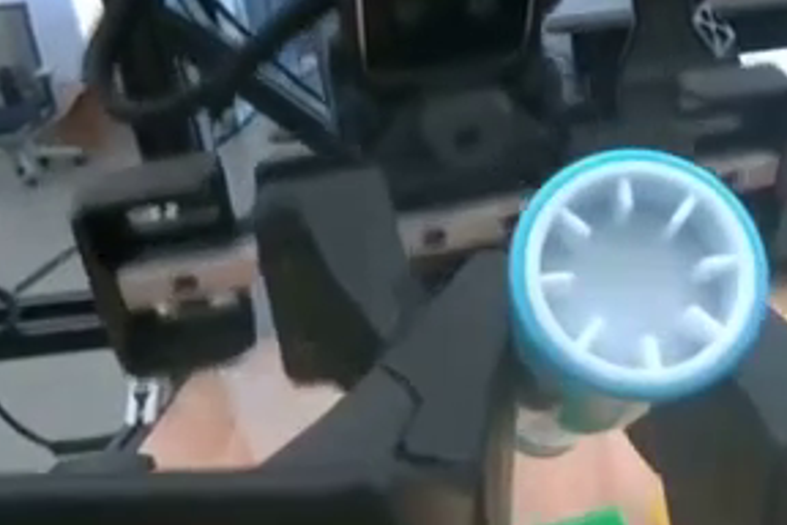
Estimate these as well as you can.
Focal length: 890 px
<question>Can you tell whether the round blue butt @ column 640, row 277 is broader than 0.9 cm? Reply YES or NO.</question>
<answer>YES</answer>
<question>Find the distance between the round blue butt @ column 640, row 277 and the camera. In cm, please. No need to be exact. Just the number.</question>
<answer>8</answer>
